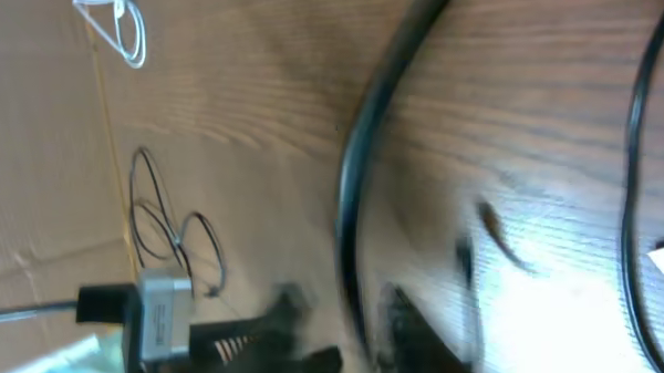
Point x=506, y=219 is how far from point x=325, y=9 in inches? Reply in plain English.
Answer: A straight line from point x=325, y=9 to point x=506, y=219 would be 8.1 in long.
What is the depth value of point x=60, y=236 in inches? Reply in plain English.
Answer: From the look of it, point x=60, y=236 is 28.1 in from the camera.
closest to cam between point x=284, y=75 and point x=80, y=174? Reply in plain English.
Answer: Of point x=284, y=75 and point x=80, y=174, the shallower in depth is point x=284, y=75.
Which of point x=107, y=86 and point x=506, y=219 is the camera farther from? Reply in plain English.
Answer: Between point x=107, y=86 and point x=506, y=219, the more distant from the lens is point x=107, y=86.
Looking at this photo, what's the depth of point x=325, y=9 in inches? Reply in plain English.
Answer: Point x=325, y=9 is at a depth of 11.2 in.
